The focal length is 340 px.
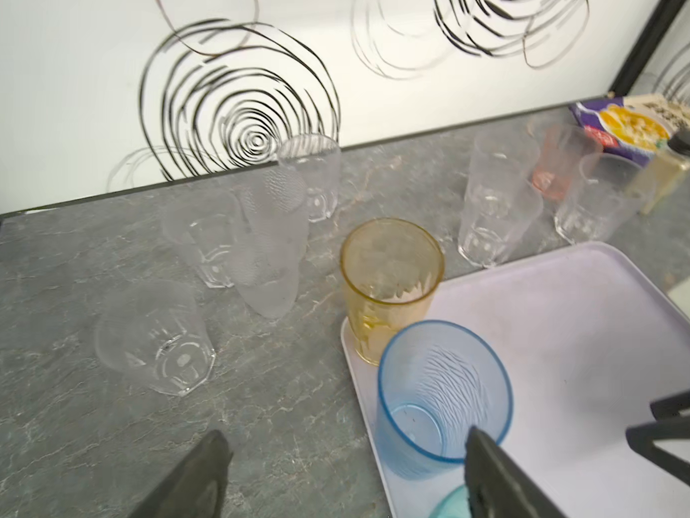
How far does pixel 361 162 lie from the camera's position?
1.876ft

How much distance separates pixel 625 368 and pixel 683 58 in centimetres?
61.4

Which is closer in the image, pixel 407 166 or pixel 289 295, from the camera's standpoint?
pixel 289 295

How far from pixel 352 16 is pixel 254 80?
0.560 feet

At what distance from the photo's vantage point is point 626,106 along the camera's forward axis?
633 mm

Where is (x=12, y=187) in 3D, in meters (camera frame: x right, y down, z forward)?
(-0.511, -0.103, 0.521)

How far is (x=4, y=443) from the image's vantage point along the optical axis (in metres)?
0.327

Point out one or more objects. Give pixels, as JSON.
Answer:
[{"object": "tall blue glass", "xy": [442, 394]}, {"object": "amber glass", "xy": [389, 281]}, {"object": "pink glass", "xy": [557, 168]}]

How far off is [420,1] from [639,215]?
0.441 metres

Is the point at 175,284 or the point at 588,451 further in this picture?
the point at 175,284

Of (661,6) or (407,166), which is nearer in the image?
(407,166)

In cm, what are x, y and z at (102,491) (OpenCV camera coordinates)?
(-21.6, 19.2, 30.4)

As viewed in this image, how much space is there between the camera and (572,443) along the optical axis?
318 mm

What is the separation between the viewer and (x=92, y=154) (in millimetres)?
524

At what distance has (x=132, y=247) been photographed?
0.468 metres

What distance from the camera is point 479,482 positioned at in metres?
0.084

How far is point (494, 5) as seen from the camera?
535 mm

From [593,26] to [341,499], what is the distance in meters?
0.810
